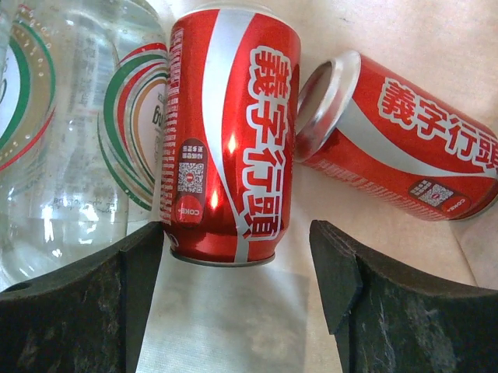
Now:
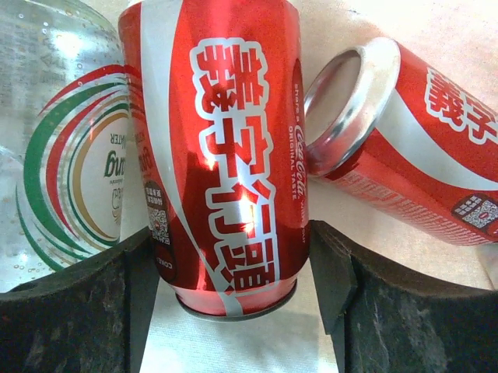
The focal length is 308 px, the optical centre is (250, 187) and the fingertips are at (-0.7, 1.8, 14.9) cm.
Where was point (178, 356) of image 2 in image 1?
[183, 300]
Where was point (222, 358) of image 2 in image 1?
[223, 305]
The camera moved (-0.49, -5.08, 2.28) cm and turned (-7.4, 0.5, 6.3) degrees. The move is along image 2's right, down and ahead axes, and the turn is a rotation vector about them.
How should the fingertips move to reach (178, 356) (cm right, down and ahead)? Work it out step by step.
Match in image 1: (183, 300)
Lens distortion: small
Without the rotation = (183, 300) rotated by (7.4, -0.5, -6.3) degrees = (193, 263)
Parallax in y = 263 - 356 = -93 px
Pixels from centre = 263 - 187 = 76 px
Depth = (focal length * move down - pixels from centre * move ahead) / parallax = (308 * (-5.08) - 76 * 2.28) / (-93) = (-1564.64 - 173.28) / (-93) = -1737.92 / (-93) = 18.7 cm
Right of the camera = (x - centre x) * depth / focal length = (178 - 250) * 18.7 / 308 = -4.4 cm
Down from the camera = (y - centre y) * depth / focal length = (356 - 187) * 18.7 / 308 = 10.3 cm
Offset = (right, down, depth) - fingertips = (-4.4, 10.3, 18.7) - (-0.7, 1.8, 14.9) = (-3.7, 8.5, 3.8) cm
If I closed now, would that point be between the fingertips? no
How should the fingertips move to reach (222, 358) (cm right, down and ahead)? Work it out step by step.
Match in image 1: (223, 305)
Lens distortion: small
Without the rotation = (223, 305) rotated by (7.4, -0.5, -6.3) degrees = (232, 264)
Parallax in y = 264 - 358 = -94 px
Pixels from centre = 264 - 187 = 77 px
Depth = (focal length * move down - pixels from centre * move ahead) / parallax = (308 * (-5.08) - 77 * 2.28) / (-94) = (-1564.64 - 175.56) / (-94) = -1740.2 / (-94) = 18.5 cm
Right of the camera = (x - centre x) * depth / focal length = (222 - 250) * 18.5 / 308 = -1.7 cm
Down from the camera = (y - centre y) * depth / focal length = (358 - 187) * 18.5 / 308 = 10.3 cm
Offset = (right, down, depth) - fingertips = (-1.7, 10.3, 18.5) - (-0.7, 1.8, 14.9) = (-1.0, 8.5, 3.6) cm
If I closed now, would that point be between the fingertips? no
